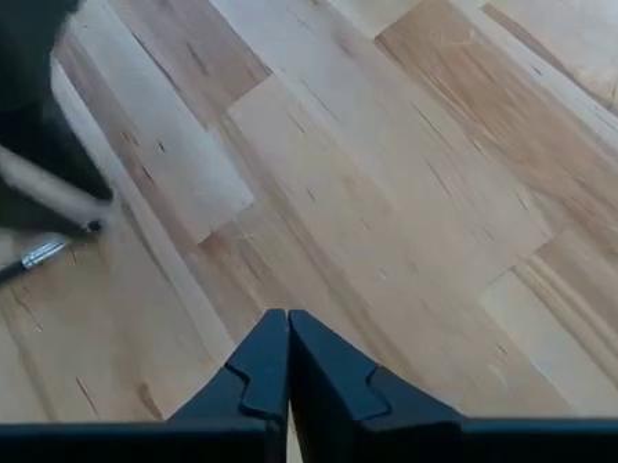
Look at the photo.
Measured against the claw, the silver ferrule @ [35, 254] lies left.
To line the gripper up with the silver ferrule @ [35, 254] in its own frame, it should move 12 cm left and 3 cm down.
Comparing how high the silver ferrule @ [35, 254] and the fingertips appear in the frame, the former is higher.
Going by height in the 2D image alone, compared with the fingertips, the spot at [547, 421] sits lower.
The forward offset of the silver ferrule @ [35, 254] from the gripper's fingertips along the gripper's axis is 12 cm.
